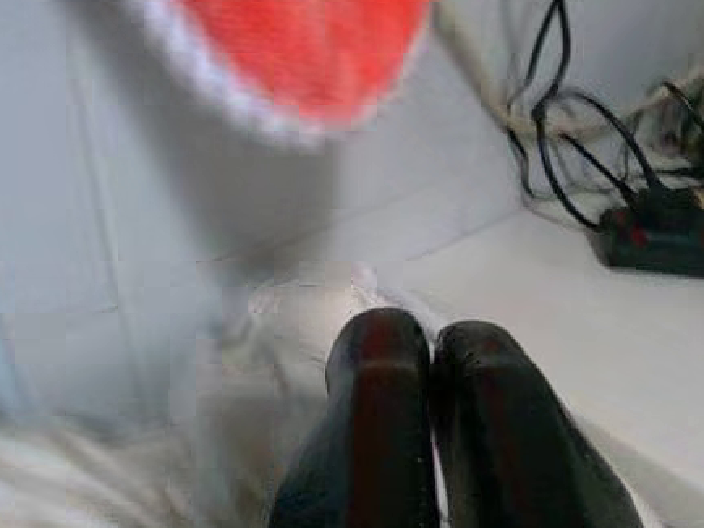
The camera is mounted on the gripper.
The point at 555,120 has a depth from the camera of 53 centimetres.
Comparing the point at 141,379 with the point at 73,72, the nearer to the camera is the point at 73,72.
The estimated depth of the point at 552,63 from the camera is 51 centimetres.
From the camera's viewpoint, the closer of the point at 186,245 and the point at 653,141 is the point at 186,245.
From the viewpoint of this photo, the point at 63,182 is 29 centimetres away.
